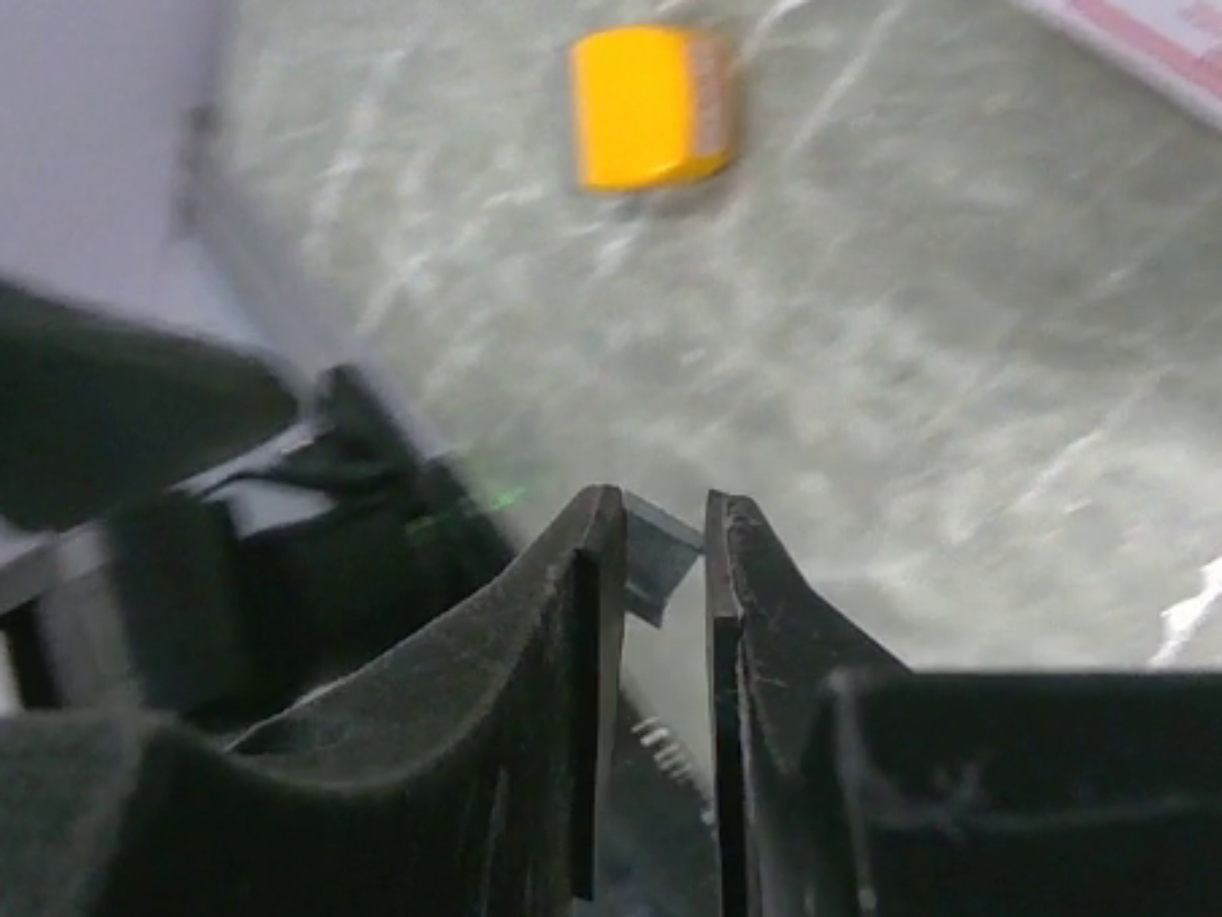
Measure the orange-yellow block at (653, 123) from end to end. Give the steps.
Physical span ~ 4.2 cm
Endpoints: (646, 24), (658, 186)
Span in pixels = sqrt((658 - 646)**2 + (186 - 24)**2) = 162 px
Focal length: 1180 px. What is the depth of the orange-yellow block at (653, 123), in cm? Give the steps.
Distance = focal length * physical span / span in pixels = 1180 * 4.2 / 162 = 30.6 cm
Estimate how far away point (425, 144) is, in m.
0.44
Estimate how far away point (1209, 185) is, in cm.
22.2
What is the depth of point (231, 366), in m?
0.19
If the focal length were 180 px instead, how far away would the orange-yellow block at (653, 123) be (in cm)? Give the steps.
Distance = focal length * physical span / span in pixels = 180 * 4.2 / 162 = 4.7 cm
